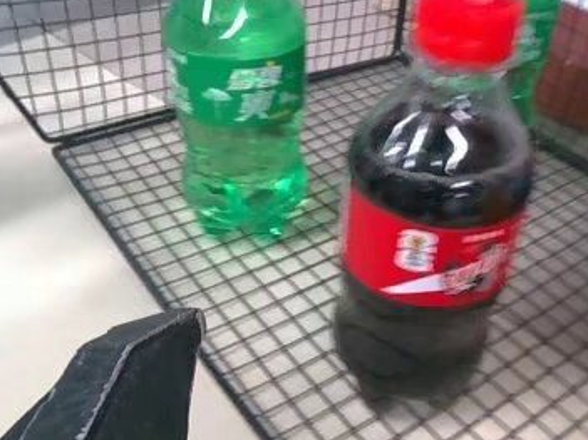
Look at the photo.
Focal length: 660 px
**Question:** Which has the larger distance to the camera, the point at x=406, y=348 or the cola bottle @ x=438, y=193?
**Answer:** point at x=406, y=348

**Question:** Taking 700mm as the threshold, is the point at x=582, y=168 beyond it from the camera?
**Answer:** no

**Question:** which is deeper the point at x=77, y=420 or the point at x=498, y=393
**Answer:** point at x=498, y=393

**Question:** How far is the cola bottle @ x=438, y=193 away from the point at x=582, y=168? Answer in mm. Roughly is fine. Just the number.
**Answer:** 229

**Question:** Along the viewing direction, how far away is the point at x=278, y=213? Answer in mm. Roughly is fine. Just the number.
**Answer:** 339

